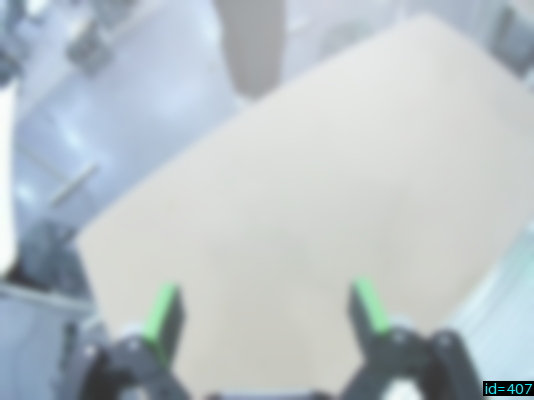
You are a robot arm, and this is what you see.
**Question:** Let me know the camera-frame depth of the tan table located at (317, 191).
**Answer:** Approximately 563 mm.

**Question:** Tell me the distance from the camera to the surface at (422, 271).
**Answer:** Approximately 470 mm.

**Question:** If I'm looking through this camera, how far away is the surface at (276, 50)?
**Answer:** Approximately 1216 mm.

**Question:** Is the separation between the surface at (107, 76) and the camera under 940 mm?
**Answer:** No.

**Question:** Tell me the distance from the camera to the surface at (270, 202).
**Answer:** Approximately 573 mm.

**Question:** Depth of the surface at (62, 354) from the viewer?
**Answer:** Approximately 1437 mm.

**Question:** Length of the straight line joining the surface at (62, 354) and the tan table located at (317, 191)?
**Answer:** Approximately 1891 mm.

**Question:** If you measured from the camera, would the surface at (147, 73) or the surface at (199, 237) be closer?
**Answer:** The surface at (199, 237).

